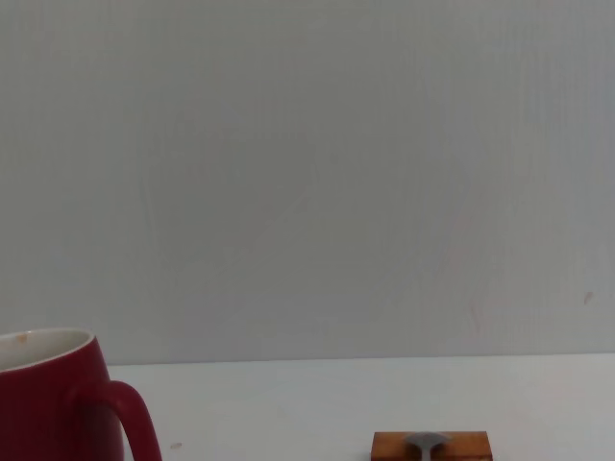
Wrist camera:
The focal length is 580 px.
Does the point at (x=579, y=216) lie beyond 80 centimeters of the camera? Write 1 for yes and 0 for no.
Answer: 0
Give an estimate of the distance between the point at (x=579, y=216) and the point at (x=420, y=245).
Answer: 12.6 centimeters
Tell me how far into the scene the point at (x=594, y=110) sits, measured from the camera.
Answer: 44.4 centimeters
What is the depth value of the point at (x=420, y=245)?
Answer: 48.3 centimeters
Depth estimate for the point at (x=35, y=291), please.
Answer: 52.7 centimeters
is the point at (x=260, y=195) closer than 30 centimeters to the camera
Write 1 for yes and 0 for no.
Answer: 0
